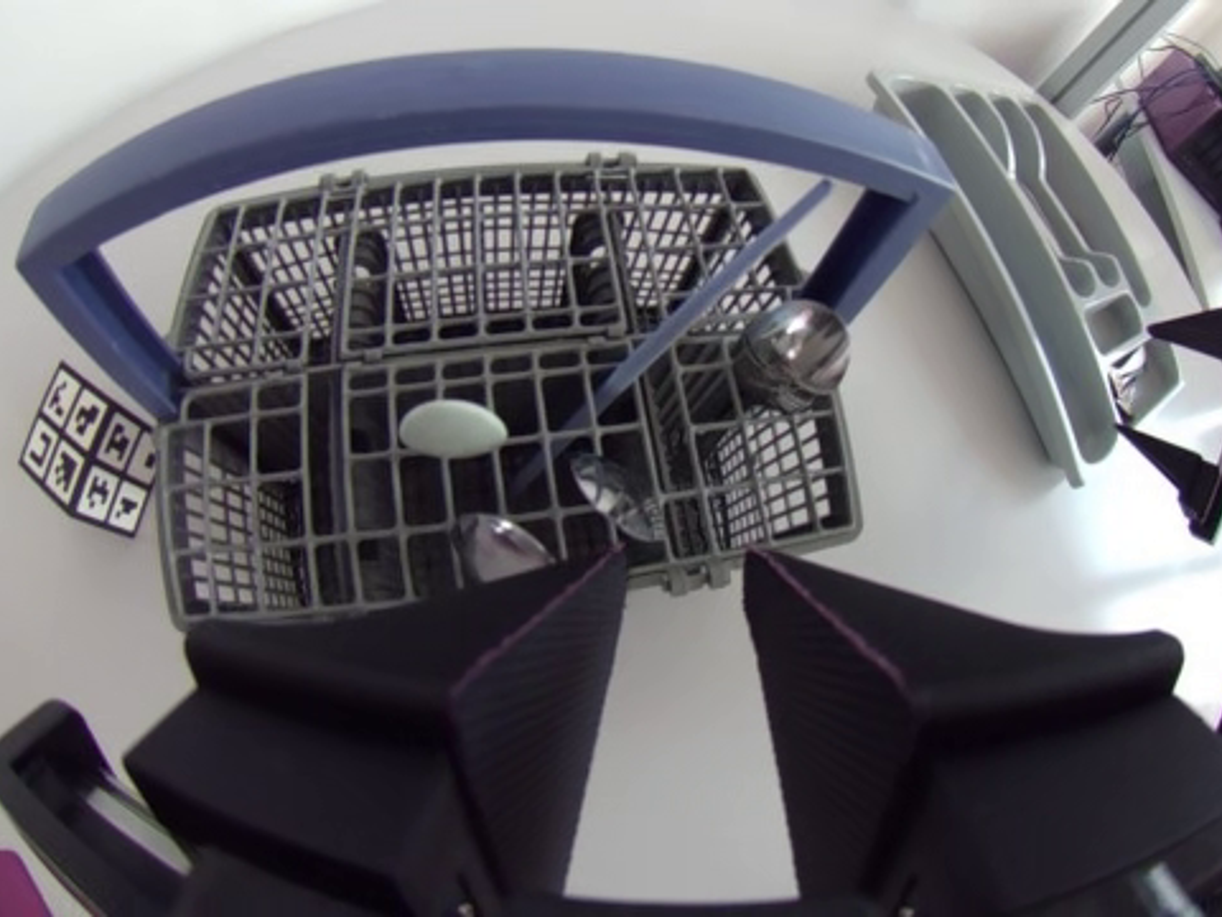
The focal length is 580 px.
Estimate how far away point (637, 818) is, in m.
0.226
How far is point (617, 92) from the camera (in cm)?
8.0
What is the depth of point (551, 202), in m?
0.195
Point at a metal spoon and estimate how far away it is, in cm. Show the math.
Location: (612, 487)
Endpoints: (580, 457), (661, 538)
Size in the image = sqrt((661 - 580)**2 + (538 - 457)**2) = 115 px
True size ~ 3.1 cm
Depth = focal length * true size / size in the image = 580 * 3.1 / 115 = 15.6 cm
